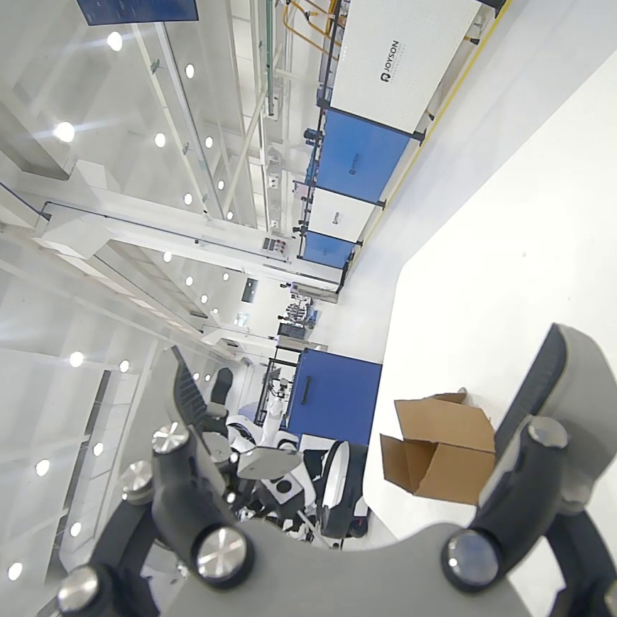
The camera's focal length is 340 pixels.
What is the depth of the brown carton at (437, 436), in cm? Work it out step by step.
Physical size: about 11.7 cm
Edges: (437, 396), (437, 500)
Size in the image = 500 - 396 = 104 px
Distance from the camera = focal length * physical size / size in the image = 340 * 11.7 / 104 = 38.2 cm
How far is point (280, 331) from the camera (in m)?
6.364
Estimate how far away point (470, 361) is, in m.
0.483
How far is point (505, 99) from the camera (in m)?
2.189
